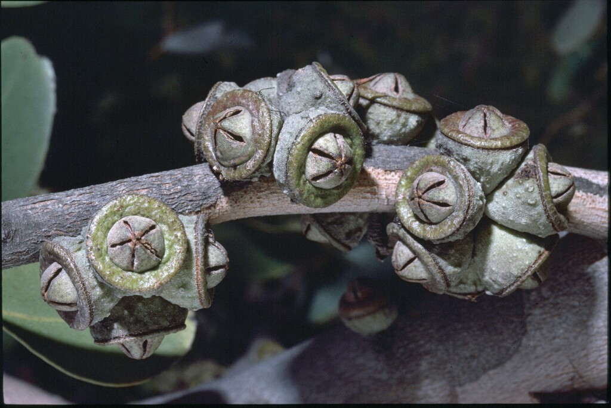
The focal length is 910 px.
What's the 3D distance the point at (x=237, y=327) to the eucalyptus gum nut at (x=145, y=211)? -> about 8.0 centimeters
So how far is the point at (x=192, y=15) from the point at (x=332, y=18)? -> about 3.7 centimeters
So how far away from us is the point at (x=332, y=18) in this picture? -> about 24.0 centimeters
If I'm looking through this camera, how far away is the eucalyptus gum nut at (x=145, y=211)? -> about 16.2 centimeters
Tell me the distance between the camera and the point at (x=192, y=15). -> about 23.9 centimeters
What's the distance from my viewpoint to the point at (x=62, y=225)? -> about 16.6 centimeters
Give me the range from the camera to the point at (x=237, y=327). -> about 23.5 centimeters
